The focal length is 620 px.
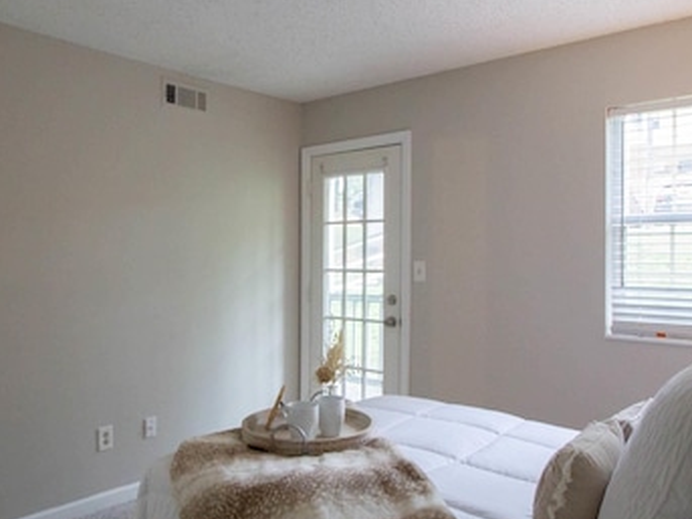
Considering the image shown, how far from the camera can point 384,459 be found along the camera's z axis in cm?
167

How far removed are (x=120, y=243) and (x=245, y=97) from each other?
4.41ft

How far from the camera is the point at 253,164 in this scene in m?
4.08

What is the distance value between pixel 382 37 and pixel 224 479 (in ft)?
7.87

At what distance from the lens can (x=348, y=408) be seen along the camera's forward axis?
2.30 m

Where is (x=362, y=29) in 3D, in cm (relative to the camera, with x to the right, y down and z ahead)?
(7, -113, 306)

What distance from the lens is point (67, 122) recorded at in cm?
310

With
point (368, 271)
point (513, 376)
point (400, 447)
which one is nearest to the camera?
point (400, 447)

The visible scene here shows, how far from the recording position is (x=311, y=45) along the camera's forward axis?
10.7 ft

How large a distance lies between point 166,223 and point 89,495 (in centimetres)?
154

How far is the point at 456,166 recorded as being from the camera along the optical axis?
3662mm

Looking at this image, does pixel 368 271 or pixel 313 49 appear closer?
pixel 313 49

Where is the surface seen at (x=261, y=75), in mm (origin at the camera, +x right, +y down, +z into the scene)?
(-525, -1123, 3773)

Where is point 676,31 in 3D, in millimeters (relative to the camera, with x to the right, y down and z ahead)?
(1538, -1062, 2980)

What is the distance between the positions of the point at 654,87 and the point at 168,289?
2.75 meters

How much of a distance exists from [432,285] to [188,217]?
1529 millimetres

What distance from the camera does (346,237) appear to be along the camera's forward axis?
4212 millimetres

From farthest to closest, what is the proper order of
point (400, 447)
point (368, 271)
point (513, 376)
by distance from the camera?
1. point (368, 271)
2. point (513, 376)
3. point (400, 447)

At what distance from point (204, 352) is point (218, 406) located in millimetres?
378

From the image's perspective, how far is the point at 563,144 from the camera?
3.27 metres

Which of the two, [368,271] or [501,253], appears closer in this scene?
[501,253]

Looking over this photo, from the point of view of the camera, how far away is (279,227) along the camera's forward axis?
4.27 m

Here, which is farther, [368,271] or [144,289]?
[368,271]
